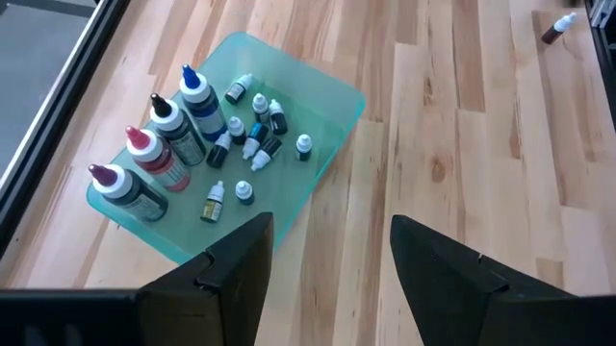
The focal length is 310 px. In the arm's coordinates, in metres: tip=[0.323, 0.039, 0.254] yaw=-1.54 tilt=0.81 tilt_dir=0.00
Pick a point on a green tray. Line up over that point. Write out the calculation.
Green tray: at (321, 102)
Spot straight below the gripper: (312, 298)
Gap right in the picture ~ 0.012 m
Gap up in the picture ~ 0.240 m
Picture right, in the arm's axes = (cos(yaw), sin(yaw)) = (cos(-1.54), sin(-1.54)) = (0.031, -1.000)
Picture up, in the arm's axes = (-sin(yaw), cos(yaw)) = (1.000, 0.031)
Move = gap right * picture right + gap up * picture up = 0.012 * (0.031, -1.000) + 0.240 * (1.000, 0.031) = (0.240, -0.005) m
Target = tip + move = (0.323, 0.039) + (0.240, -0.005) = (0.563, 0.034) m
Distance to move = sqrt(0.240**2 + (-0.005)**2) = 0.240 m
Lined up to begin with (within 0.02 m)? 0.240 >= 0.02, so no
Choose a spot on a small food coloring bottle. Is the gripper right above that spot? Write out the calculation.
Small food coloring bottle: at (213, 208)
Spot straight below the gripper: (312, 298)
Gap right in the picture ~ -0.111 m
Gap up in the picture ~ 0.091 m
Picture right, in the arm's axes = (cos(yaw), sin(yaw)) = (cos(-1.54), sin(-1.54)) = (0.031, -1.000)
Picture up, in the arm's axes = (-sin(yaw), cos(yaw)) = (1.000, 0.031)
Move = gap right * picture right + gap up * picture up = -0.111 * (0.031, -1.000) + 0.091 * (1.000, 0.031) = (0.088, 0.114) m
Target = tip + move = (0.323, 0.039) + (0.088, 0.114) = (0.411, 0.153) m
Distance to move = sqrt(0.088**2 + 0.114**2) = 0.144 m
Lined up (within 0.02 m)? 0.144 >= 0.02, so no
